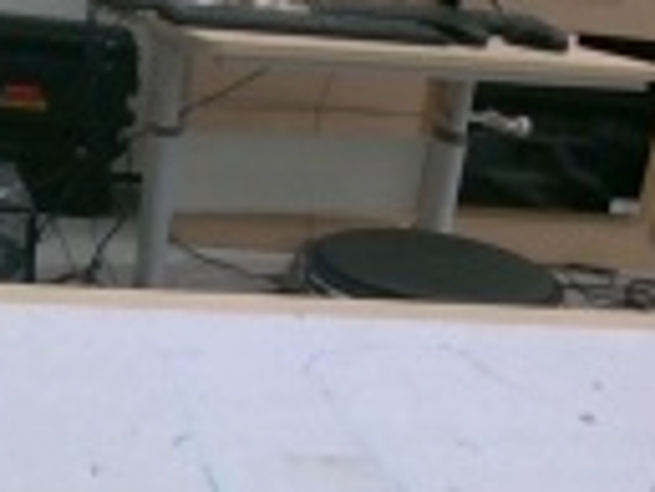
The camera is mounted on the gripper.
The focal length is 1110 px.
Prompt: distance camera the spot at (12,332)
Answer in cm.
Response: I'd estimate 40.6 centimeters.

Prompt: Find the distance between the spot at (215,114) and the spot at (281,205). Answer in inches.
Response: It's about 18.8 inches.

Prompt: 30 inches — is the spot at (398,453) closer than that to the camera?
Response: yes

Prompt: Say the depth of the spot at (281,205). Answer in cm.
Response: 214.6 centimeters, roughly.

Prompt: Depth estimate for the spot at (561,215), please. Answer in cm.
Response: I'd say 310.3 centimeters.

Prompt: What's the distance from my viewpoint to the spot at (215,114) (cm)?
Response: About 253.2 centimeters.

